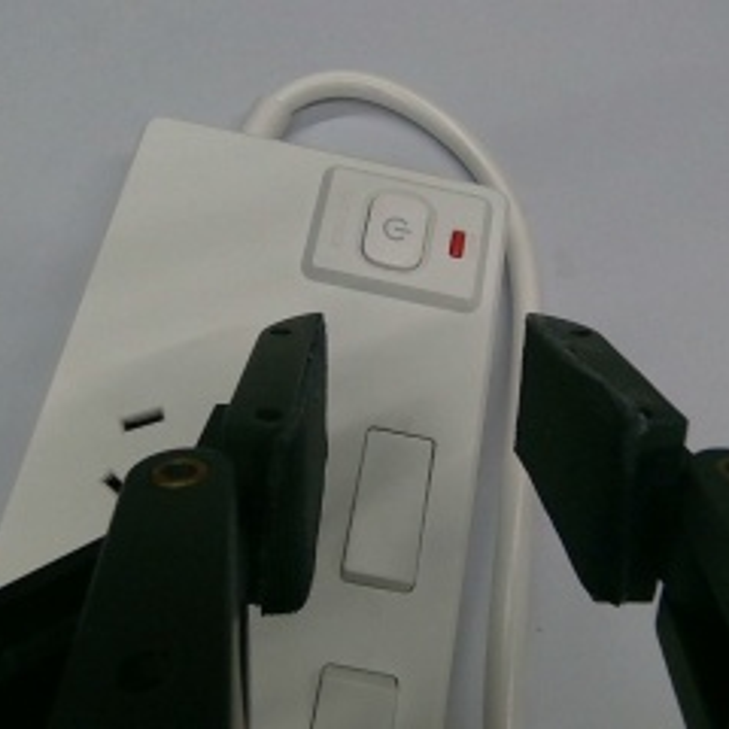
The camera sees the white power strip near [268, 232] at a depth of 14 cm.
